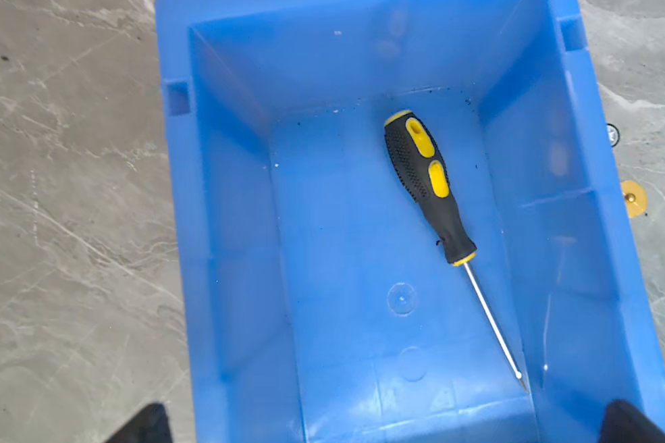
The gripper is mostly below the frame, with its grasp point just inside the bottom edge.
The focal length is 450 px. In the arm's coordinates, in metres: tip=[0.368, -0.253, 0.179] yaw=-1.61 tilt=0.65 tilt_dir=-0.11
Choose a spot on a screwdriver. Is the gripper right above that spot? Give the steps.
Screwdriver: pixel (427, 175)
Going straight down, the gripper lands at: (371, 324)
Offset right in the image ≈ 0.029 m
Offset up in the image ≈ 0.076 m
Image right, in the arm's axes = (cos(yaw), sin(yaw)) = (cos(-1.61), sin(-1.61)) = (-0.039, -0.999)
Image up, in the arm's axes = (-sin(yaw), cos(yaw)) = (0.999, -0.039)
Move = offset right × image right + offset up × image up = 0.029 × (-0.039, -0.999) + 0.076 × (0.999, -0.039) = (0.075, -0.032) m
New position = tip + move = (0.368, -0.253) + (0.075, -0.032) = (0.443, -0.285) m
Length of the move = √(0.075² + (-0.032)²) = 0.082 m
Lined up (within 0.02 m)? 0.082 ≥ 0.02, so no
